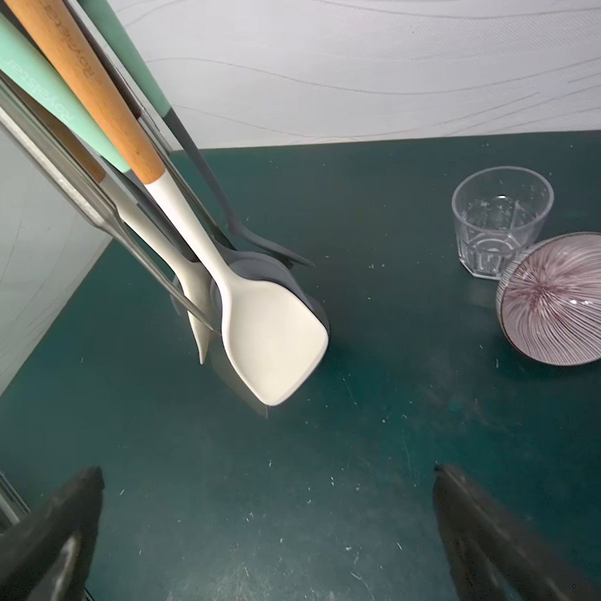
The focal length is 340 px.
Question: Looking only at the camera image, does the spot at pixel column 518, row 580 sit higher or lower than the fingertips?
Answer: lower

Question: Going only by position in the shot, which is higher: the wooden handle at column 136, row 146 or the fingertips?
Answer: the wooden handle at column 136, row 146

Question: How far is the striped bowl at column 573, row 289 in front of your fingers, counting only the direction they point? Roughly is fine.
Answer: ~8 in

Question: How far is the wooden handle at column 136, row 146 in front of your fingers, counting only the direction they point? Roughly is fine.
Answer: ~6 in

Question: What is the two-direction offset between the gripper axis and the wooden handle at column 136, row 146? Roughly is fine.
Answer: left: 3 in / up: 3 in

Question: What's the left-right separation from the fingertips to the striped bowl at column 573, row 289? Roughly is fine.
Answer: right: 11 in

